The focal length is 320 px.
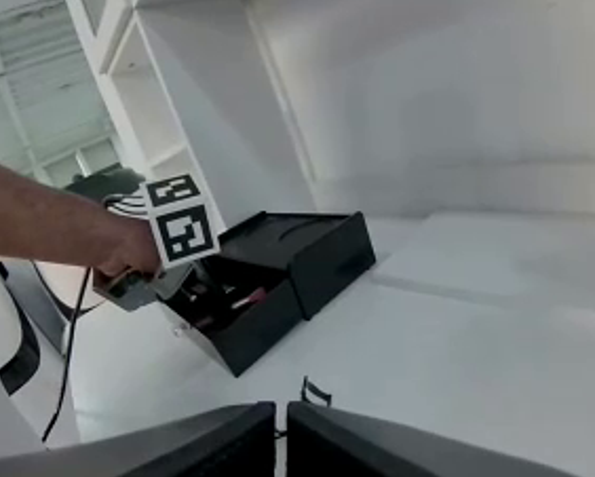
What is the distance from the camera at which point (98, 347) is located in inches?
19.01

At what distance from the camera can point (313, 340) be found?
0.335 meters

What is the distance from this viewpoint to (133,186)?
1.088 meters

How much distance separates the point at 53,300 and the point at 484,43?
142.7cm

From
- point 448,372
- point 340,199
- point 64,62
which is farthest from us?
point 64,62

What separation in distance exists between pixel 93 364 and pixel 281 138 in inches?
21.32

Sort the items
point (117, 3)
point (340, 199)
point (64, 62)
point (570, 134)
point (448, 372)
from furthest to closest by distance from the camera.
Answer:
point (64, 62)
point (340, 199)
point (117, 3)
point (570, 134)
point (448, 372)

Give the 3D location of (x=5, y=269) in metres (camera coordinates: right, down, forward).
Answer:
(-1.291, 0.121, 1.110)

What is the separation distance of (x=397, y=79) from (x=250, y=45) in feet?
1.001

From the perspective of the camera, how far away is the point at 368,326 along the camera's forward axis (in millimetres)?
327

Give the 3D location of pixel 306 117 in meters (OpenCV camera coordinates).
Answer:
(0.020, -0.247, 0.634)

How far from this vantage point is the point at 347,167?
62.1 cm

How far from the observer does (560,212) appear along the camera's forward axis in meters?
0.366

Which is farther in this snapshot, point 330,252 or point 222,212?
point 222,212

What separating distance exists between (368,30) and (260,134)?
0.271 m

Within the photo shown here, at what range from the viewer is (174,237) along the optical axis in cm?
31.3

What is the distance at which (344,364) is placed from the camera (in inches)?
11.39

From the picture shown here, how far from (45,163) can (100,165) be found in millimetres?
872

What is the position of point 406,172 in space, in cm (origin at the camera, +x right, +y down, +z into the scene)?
(18.5, -11.4, 53.1)

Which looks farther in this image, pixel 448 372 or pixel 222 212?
pixel 222 212

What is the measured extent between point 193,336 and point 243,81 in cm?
47.3

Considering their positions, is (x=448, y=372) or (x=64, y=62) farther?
(x=64, y=62)

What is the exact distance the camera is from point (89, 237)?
11.12 inches
